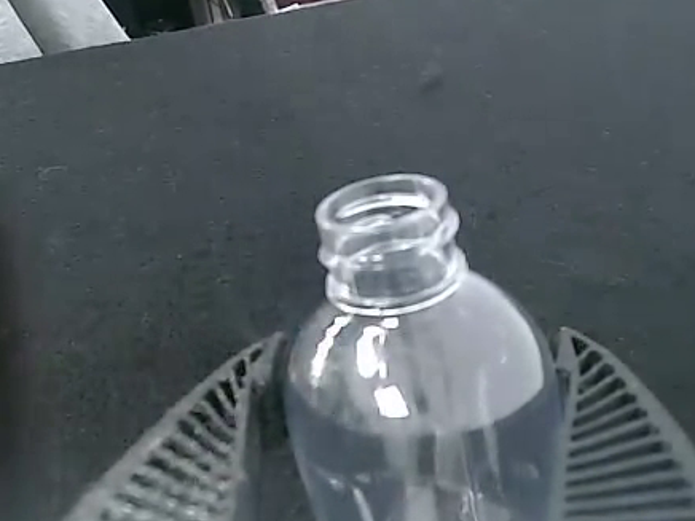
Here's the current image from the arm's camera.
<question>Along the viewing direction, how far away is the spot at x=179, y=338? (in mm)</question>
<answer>About 285 mm from the camera.</answer>
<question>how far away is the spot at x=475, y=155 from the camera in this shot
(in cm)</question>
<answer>Maybe 33.3 cm.</answer>
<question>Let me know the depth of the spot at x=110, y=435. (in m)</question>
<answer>About 0.262 m from the camera.</answer>
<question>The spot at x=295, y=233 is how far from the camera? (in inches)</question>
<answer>Depth: 12.3 in.</answer>
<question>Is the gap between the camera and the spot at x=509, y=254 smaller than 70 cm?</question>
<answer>Yep.</answer>
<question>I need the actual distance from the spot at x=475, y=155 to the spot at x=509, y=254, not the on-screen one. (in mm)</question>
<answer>Roughly 61 mm.</answer>
